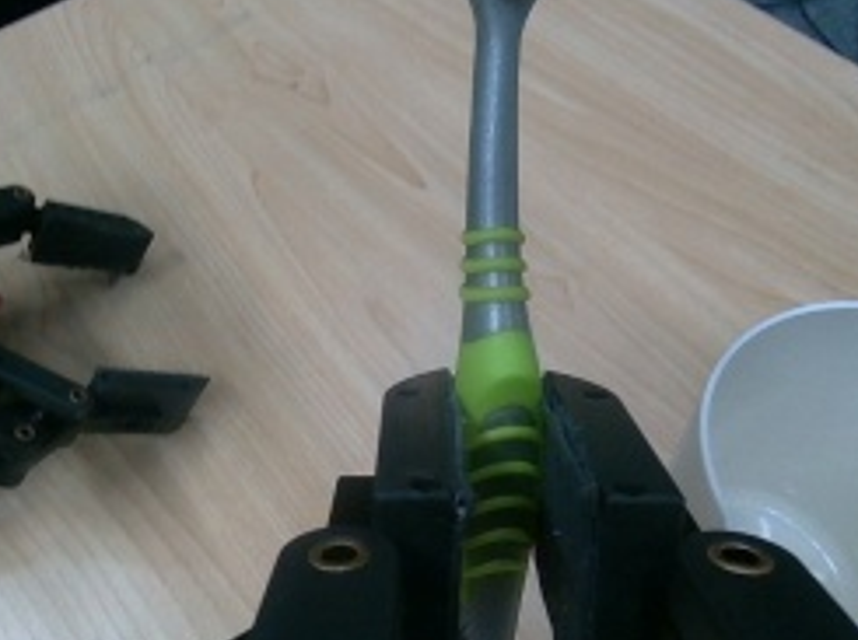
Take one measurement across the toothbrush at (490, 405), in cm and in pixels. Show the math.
Physical span ≈ 1.0 cm
Endpoints: (461, 404), (542, 407)
Apparent span = √((542 - 461)² + (407 - 404)²) = 81 px
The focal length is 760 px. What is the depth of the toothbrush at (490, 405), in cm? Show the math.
Depth = focal length × physical span / apparent span = 760 × 1.0 / 81 = 9.4 cm
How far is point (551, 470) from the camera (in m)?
0.093
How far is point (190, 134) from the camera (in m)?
0.348
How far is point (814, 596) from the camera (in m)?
0.066
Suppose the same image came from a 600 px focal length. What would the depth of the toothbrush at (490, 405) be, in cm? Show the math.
Depth = focal length × physical span / apparent span = 600 × 1.0 / 81 = 7.4 cm
